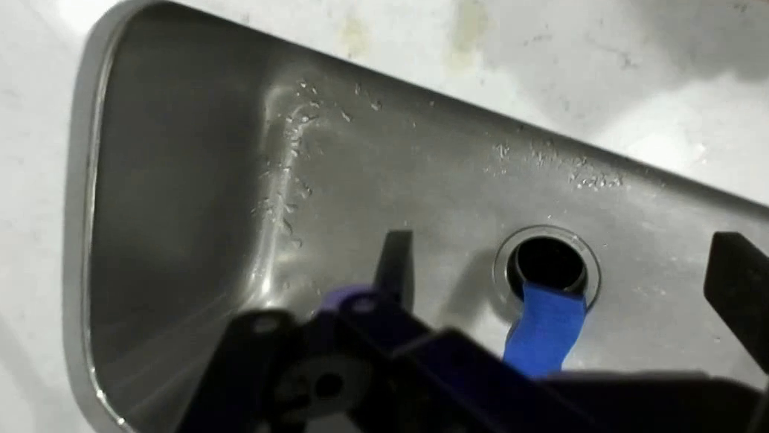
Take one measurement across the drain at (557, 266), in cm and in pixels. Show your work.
True size ≈ 11.3 cm
Edges: (493, 273), (597, 263)
Size in pixels = √((597 - 493)² + (273 - 263)²) = 104 px
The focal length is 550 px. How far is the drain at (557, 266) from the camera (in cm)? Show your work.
Distance from the camera = focal length × true size / size in pixels = 550 × 11.3 / 104 = 59.8 cm
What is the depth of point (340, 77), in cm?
57.2
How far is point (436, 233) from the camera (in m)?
0.611
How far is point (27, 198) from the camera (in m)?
0.434
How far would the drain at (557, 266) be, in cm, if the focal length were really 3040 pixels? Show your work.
Distance from the camera = focal length × true size / size in pixels = 3040 × 11.3 / 104 = 330.3 cm
